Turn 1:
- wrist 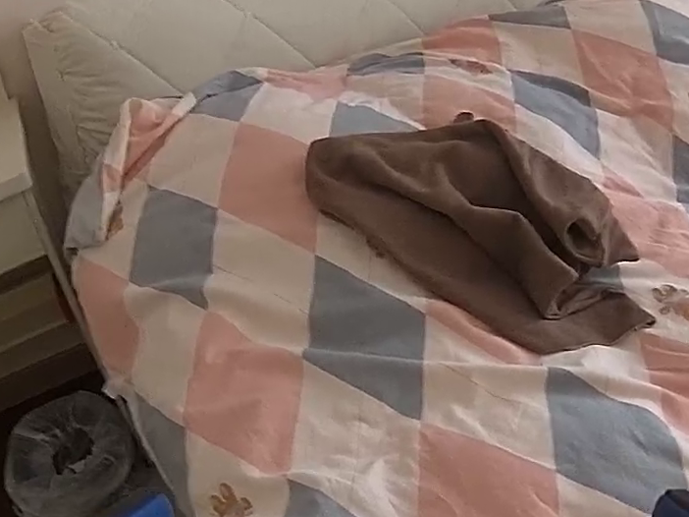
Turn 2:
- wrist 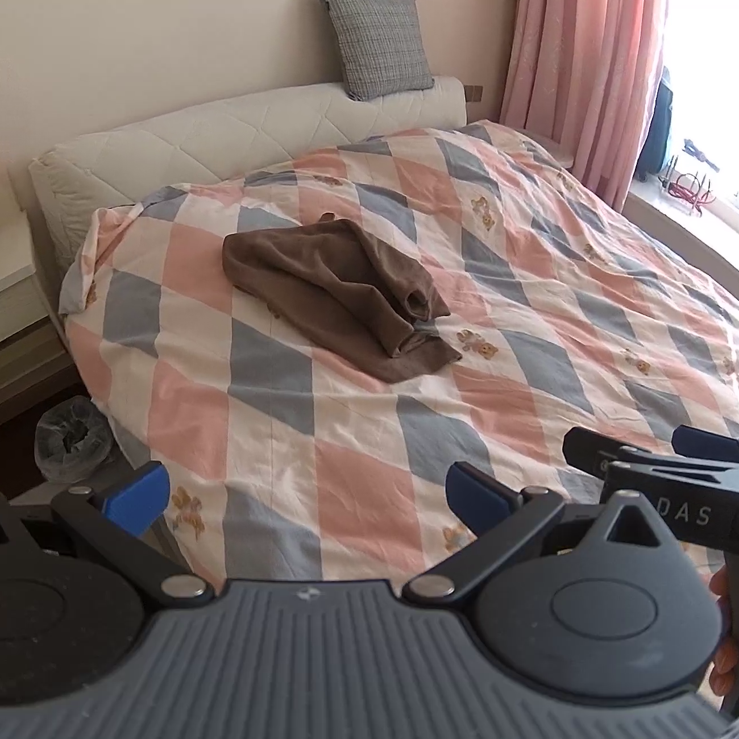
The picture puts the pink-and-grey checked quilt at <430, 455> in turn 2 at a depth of 539 mm.
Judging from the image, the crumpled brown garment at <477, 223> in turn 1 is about 403 mm long.
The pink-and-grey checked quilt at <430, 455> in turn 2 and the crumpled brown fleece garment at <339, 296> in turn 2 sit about 272 mm from each other.
